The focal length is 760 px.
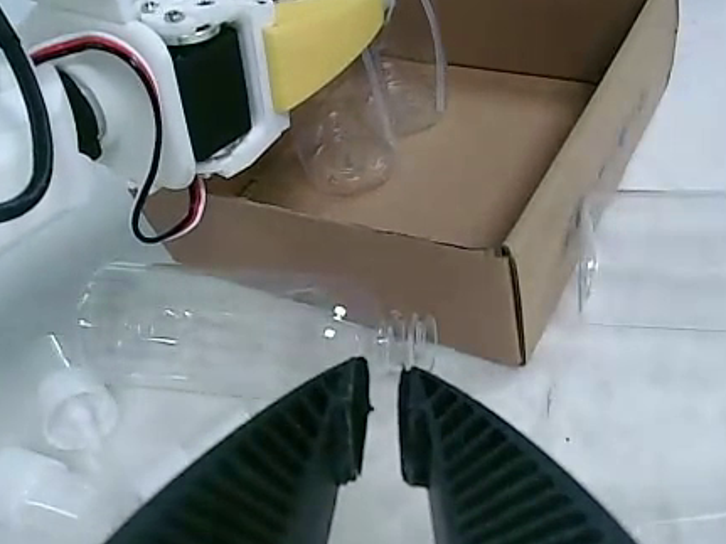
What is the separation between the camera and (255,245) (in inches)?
10.59

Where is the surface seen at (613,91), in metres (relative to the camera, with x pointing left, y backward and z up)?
(-0.086, -0.256, 0.062)

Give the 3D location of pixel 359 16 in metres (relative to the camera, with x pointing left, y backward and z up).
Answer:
(0.001, -0.256, 0.085)

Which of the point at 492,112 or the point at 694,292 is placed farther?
the point at 492,112

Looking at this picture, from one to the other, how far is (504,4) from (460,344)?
0.555ft

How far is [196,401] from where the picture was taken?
0.256 m

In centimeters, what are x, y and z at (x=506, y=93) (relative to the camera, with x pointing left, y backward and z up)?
(-6.6, -34.6, 8.2)

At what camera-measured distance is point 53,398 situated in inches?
10.39

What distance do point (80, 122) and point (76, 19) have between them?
0.091ft

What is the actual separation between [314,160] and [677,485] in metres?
0.186

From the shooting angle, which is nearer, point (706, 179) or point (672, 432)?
point (672, 432)

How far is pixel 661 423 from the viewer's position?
216mm

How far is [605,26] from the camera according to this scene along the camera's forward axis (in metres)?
0.315

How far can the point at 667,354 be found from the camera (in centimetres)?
23.1

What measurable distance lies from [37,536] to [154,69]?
0.464 feet

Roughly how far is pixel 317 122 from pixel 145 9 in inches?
3.80

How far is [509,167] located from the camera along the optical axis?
1.017ft

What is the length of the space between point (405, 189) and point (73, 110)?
0.144 meters

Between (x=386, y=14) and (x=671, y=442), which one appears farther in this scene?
(x=386, y=14)

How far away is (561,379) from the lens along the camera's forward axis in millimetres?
232

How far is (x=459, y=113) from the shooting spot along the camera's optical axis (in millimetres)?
342
